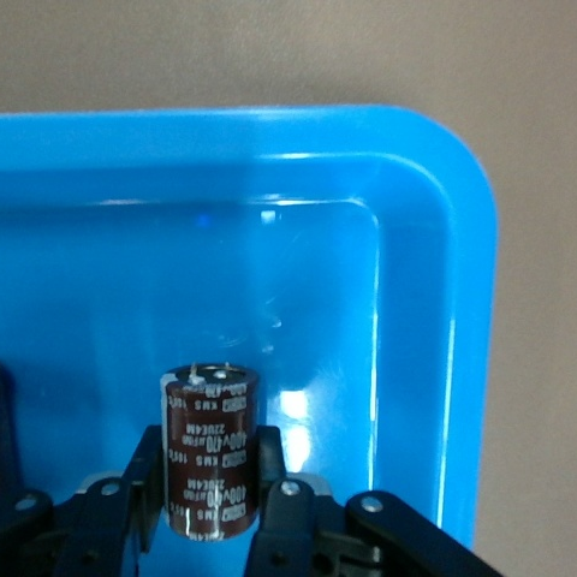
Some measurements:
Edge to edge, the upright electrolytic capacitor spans 27 millimetres.
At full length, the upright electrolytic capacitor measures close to 50 millimetres.
